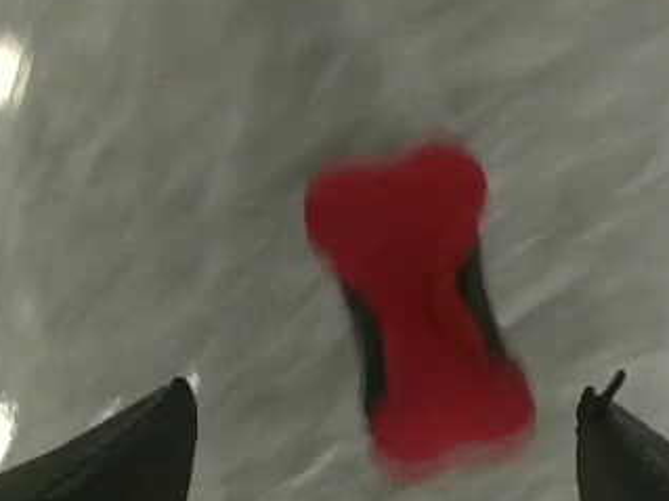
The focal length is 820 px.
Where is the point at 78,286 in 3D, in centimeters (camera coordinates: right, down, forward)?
(-7.4, 1.1, 24.8)

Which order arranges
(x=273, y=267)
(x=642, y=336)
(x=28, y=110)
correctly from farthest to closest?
(x=642, y=336) → (x=273, y=267) → (x=28, y=110)

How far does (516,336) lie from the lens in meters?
0.29

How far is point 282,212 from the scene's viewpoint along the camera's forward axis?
0.26m

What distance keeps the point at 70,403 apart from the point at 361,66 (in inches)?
5.33

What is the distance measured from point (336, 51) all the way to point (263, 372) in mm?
103

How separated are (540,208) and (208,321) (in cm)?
11.8

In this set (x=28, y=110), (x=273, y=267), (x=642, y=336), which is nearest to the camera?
(x=28, y=110)

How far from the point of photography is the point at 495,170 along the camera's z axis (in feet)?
0.90

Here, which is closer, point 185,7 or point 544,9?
point 185,7

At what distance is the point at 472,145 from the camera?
271 millimetres

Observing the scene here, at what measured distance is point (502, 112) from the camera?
0.891ft

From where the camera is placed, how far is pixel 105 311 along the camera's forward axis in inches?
9.88

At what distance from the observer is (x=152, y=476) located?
0.417 ft

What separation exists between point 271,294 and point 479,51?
0.336ft

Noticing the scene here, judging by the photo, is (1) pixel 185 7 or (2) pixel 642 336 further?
(2) pixel 642 336

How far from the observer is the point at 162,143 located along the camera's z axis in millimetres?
246

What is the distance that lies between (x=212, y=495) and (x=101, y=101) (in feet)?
0.42

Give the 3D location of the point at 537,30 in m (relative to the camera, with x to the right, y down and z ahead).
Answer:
(0.067, -0.072, 0.270)

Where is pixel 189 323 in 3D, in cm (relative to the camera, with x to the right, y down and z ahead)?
(-4.4, 2.3, 25.8)

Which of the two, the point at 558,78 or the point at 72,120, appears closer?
the point at 72,120

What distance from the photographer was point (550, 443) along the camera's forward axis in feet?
0.99

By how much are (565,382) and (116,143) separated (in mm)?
176
